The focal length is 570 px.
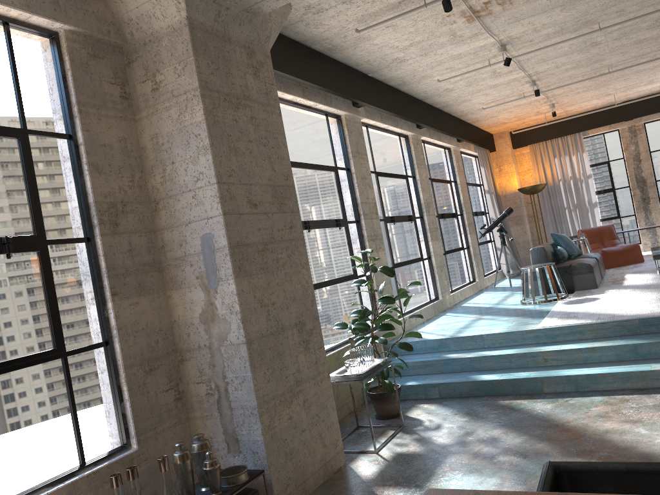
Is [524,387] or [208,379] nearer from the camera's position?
[208,379]

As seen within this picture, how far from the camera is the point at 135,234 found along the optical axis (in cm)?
363

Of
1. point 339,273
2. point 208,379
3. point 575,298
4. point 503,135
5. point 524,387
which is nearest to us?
point 208,379

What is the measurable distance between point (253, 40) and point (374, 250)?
10.6 ft

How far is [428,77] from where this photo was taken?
7.59 metres

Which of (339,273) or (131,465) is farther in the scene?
(339,273)

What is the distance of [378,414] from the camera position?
205 inches

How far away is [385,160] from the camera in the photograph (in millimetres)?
7777

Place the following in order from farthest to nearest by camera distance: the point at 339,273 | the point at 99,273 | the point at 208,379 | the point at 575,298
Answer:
1. the point at 575,298
2. the point at 339,273
3. the point at 208,379
4. the point at 99,273

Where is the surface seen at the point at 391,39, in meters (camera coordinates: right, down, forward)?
(0.64, -2.18, 5.99)

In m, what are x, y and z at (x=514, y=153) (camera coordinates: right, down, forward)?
(4.25, -2.18, 13.19)

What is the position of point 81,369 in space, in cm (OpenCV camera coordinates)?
(-140, 69, 321)

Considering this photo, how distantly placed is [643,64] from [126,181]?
8.22 meters

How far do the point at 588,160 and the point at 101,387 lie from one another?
11816 mm

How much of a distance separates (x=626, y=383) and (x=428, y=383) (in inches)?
67.4

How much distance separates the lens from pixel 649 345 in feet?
16.2

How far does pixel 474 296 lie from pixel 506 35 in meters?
4.56

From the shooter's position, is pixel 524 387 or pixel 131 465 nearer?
pixel 131 465

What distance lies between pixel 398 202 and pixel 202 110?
474 cm

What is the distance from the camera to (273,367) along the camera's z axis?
3.69 m

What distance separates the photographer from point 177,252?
3710mm

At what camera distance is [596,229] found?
1072 cm

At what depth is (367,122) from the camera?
7.30 metres
